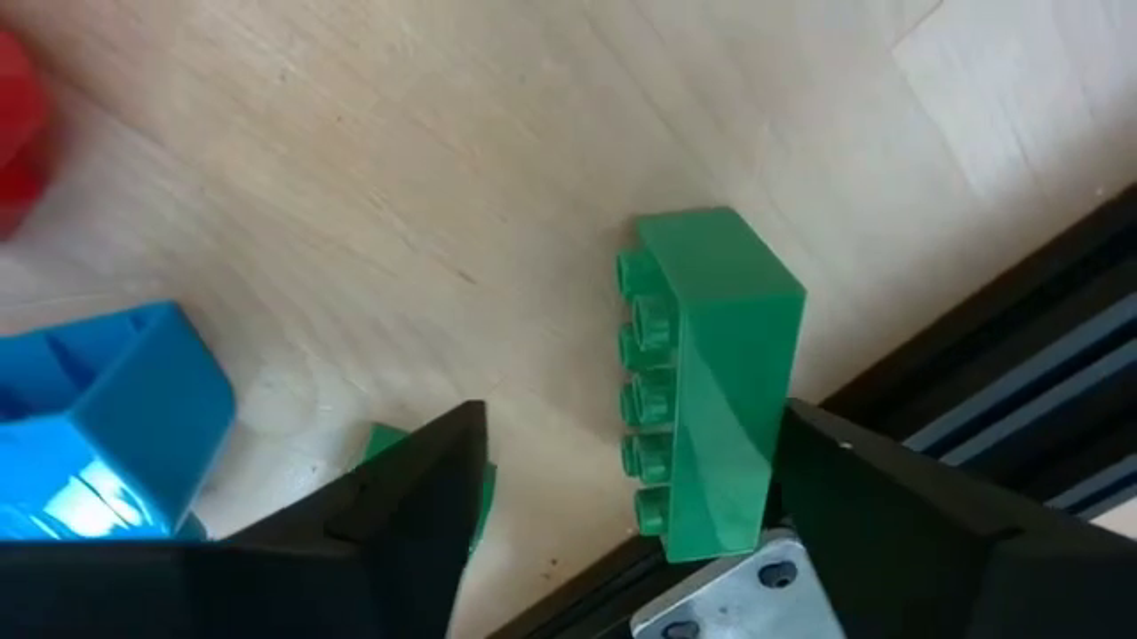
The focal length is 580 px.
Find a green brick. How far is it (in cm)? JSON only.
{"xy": [713, 384], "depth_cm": 9.6}
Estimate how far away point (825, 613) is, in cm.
15.9
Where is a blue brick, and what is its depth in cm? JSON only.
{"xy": [98, 418], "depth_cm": 8.7}
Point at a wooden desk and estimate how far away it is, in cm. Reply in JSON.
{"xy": [356, 212], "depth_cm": 10.1}
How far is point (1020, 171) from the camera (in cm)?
11.4
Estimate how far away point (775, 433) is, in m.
0.10
